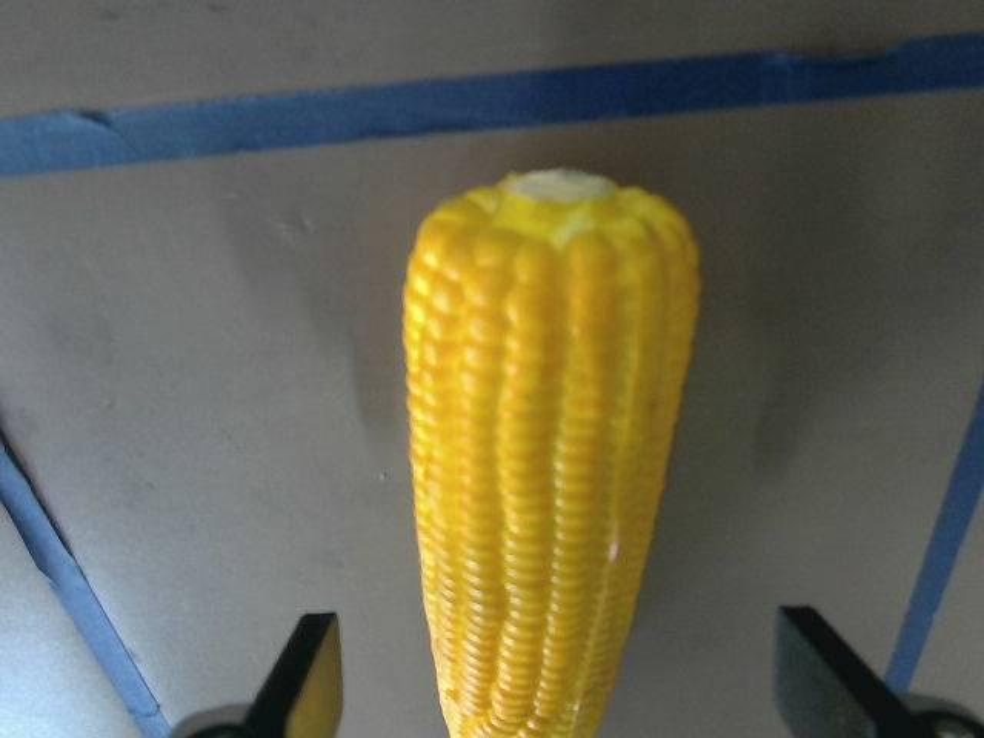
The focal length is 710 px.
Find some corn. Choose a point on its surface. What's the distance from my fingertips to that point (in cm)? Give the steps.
Where the fingertips would meet: pixel (551, 626), depth ≈ 16.0 cm
Corn: pixel (551, 291), depth ≈ 10.4 cm
Forward = object depth - fingertip depth = 10.4 - 16.0 = -5.6 cm
Right of the fingertips ≈ -0.4 cm
Down from the fingertips ≈ -7.0 cm
Total distance = √(forward² + right² + down²) = √((-5.6)² + (-0.4)² + (-7.0)²) = 9.0 cm
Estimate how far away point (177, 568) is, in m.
0.18
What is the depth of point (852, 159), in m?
0.13
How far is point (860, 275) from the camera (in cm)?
14.4
